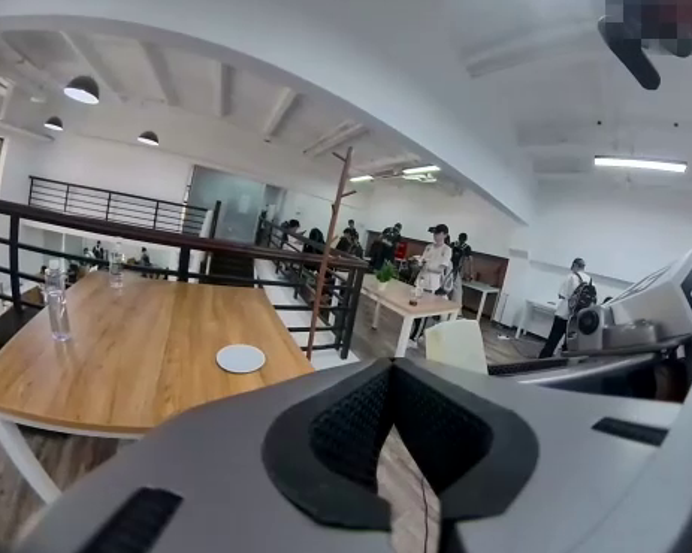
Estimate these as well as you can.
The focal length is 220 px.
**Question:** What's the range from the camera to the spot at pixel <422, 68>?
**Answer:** 1.52 meters

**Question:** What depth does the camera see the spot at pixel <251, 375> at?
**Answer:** 0.67 meters

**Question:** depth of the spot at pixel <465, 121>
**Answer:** 1.91 meters

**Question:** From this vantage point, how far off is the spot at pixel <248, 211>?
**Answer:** 6.33 meters

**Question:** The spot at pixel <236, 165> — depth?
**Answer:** 5.56 meters

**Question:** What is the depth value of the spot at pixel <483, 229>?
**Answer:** 3.98 meters

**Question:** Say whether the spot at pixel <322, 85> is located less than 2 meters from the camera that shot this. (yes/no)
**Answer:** yes

